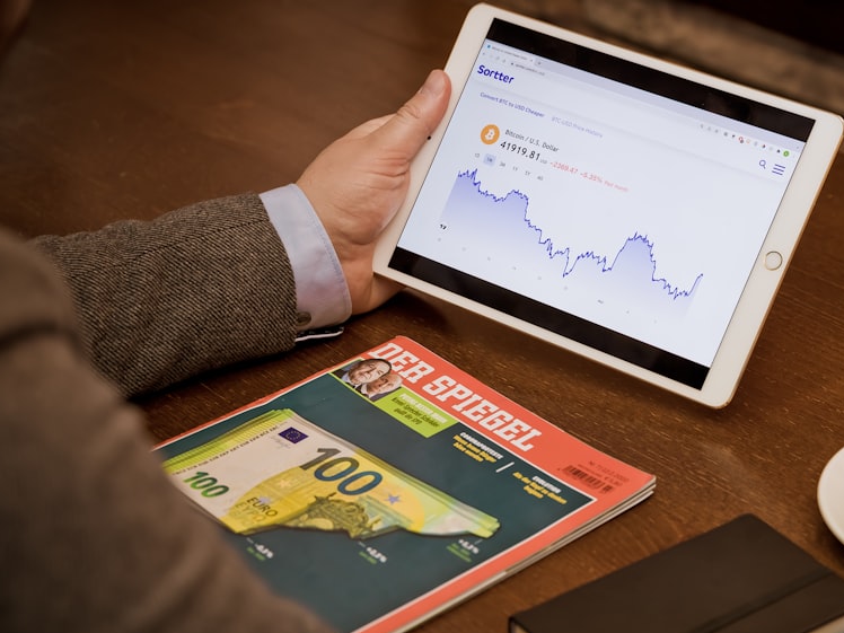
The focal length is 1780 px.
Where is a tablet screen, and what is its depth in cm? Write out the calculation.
Position in the image: (601, 198)
Endpoints: (432, 160), (764, 235)
Apparent size = √((764 - 432)² + (235 - 160)²) = 340 px
Actual size ≈ 19.3 cm
Depth = focal length · actual size / apparent size = 1780 · 19.3 / 340 = 101.0 cm
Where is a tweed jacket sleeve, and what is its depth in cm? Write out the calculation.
Position in the image: (178, 291)
Endpoints: (77, 302), (291, 280)
Apparent size = √((291 - 77)² + (302 - 280)²) = 215 px
Actual size ≈ 12.3 cm
Depth = focal length · actual size / apparent size = 1780 · 12.3 / 215 = 101.8 cm
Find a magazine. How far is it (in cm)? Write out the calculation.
Position in the image: (394, 489)
Endpoints: (177, 485), (651, 492)
Apparent size = √((651 - 177)² + (492 - 485)²) = 474 px
Actual size ≈ 24.6 cm
Depth = focal length · actual size / apparent size = 1780 · 24.6 / 474 = 92.4 cm
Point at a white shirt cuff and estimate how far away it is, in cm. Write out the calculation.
Position in the image: (309, 258)
Endpoints: (282, 186), (333, 324)
Apparent size = √((333 - 282)² + (324 - 186)²) = 147 px
Actual size ≈ 8.6 cm
Depth = focal length · actual size / apparent size = 1780 · 8.6 / 147 = 104.1 cm
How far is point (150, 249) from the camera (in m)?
1.02
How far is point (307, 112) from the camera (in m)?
1.29
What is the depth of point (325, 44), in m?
1.40
